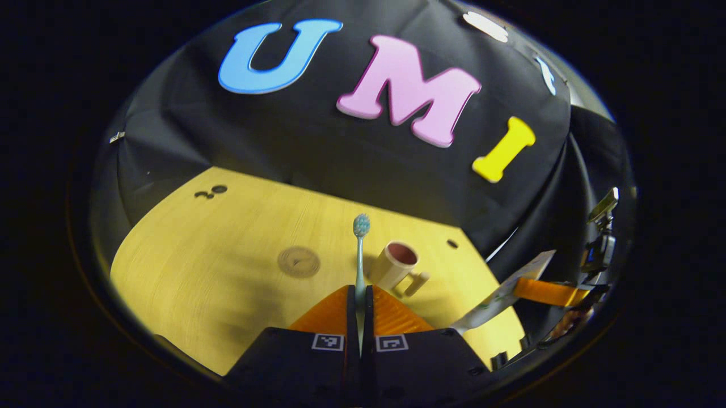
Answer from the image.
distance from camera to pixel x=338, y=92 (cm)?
36.1 cm
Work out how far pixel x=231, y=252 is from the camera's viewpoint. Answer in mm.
303 mm
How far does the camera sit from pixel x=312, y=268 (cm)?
36.0 cm
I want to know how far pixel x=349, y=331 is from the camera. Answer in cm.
7.1 cm
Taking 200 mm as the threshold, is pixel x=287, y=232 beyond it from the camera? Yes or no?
yes
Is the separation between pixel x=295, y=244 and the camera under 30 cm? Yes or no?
no
